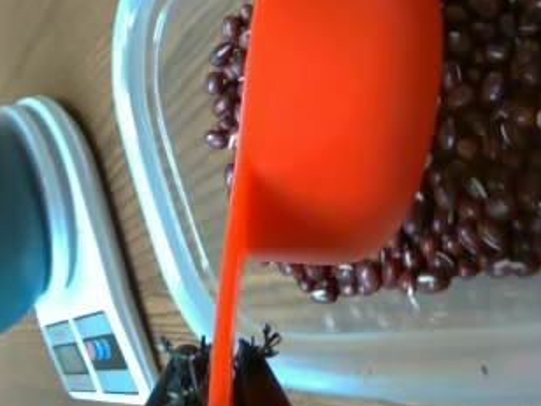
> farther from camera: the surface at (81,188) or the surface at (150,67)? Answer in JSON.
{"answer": "surface at (81,188)"}
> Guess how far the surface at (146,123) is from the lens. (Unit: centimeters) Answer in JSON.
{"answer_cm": 16.7}
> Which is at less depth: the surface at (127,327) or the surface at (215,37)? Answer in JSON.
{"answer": "surface at (215,37)"}
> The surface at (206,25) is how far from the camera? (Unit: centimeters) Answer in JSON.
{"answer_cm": 25.0}
